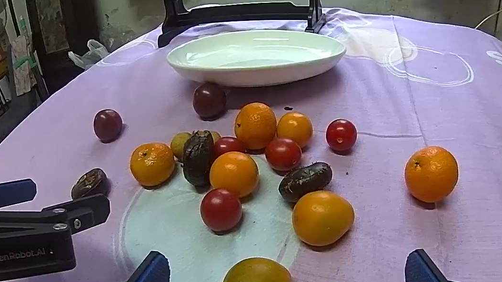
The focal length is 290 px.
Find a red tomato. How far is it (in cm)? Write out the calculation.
Position in the image: (340, 133)
Opposite edges: (341, 119), (341, 151)
Apparent span = 151 - 119 = 32 px
True span: about 3.0 cm
Distance = focal length * true span / apparent span = 290 * 3.0 / 32 = 27.2 cm
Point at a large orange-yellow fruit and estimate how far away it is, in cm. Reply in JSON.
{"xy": [430, 170], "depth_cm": 19.9}
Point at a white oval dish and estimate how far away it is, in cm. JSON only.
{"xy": [253, 58], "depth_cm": 44.4}
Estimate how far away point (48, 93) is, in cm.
146.6
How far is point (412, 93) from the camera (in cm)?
34.4
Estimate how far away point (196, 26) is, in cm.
65.3
